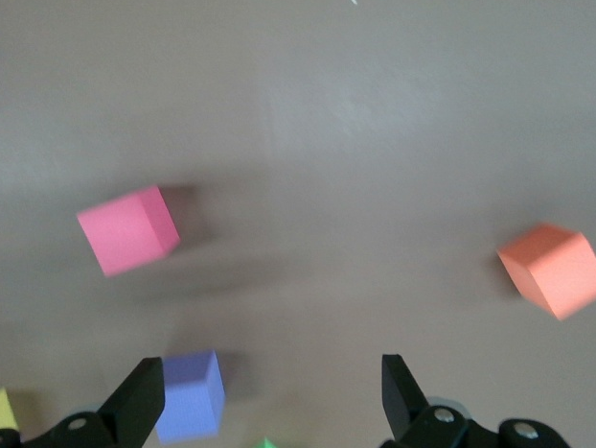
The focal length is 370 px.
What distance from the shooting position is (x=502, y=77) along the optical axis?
0.371 m

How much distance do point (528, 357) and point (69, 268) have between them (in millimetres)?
533

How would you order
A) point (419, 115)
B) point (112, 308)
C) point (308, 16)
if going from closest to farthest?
point (308, 16) → point (419, 115) → point (112, 308)

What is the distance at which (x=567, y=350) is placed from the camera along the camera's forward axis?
0.441m

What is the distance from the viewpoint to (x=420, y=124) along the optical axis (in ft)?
1.234

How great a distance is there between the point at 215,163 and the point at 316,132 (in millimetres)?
107

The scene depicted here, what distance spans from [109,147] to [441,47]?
340 mm

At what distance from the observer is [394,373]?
131 mm

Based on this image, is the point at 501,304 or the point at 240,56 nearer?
the point at 240,56

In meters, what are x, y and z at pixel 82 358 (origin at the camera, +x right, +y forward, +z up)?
(-0.241, 0.410, -0.150)

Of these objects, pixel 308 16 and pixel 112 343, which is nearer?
pixel 308 16

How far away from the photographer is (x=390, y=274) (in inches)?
16.10

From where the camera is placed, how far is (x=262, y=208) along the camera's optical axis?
0.386 meters

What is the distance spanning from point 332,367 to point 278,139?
0.265 metres

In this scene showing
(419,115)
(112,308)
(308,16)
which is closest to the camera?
(308,16)

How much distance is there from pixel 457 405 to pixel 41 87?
0.572 m

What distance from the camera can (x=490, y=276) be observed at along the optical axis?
41.5cm

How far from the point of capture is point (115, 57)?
13.71 inches

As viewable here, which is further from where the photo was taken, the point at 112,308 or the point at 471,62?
the point at 112,308

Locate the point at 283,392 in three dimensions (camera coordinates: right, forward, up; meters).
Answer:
(-0.018, 0.433, -0.198)

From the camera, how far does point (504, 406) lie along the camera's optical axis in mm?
453

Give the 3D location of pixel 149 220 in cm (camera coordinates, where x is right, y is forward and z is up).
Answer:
(-13.2, 33.1, 0.3)

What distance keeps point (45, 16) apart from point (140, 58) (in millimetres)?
89
